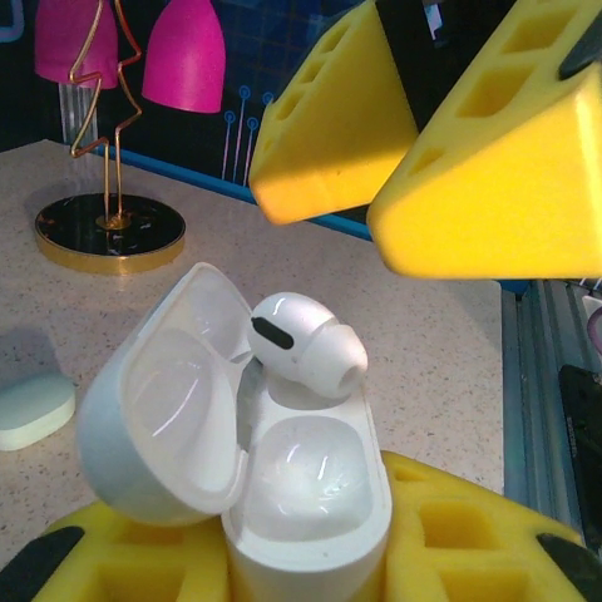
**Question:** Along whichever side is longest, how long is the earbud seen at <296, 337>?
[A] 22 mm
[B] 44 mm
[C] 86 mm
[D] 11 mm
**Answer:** A

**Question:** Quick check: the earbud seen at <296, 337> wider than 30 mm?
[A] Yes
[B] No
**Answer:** B

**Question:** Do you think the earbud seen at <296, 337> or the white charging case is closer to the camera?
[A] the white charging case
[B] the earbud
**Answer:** A

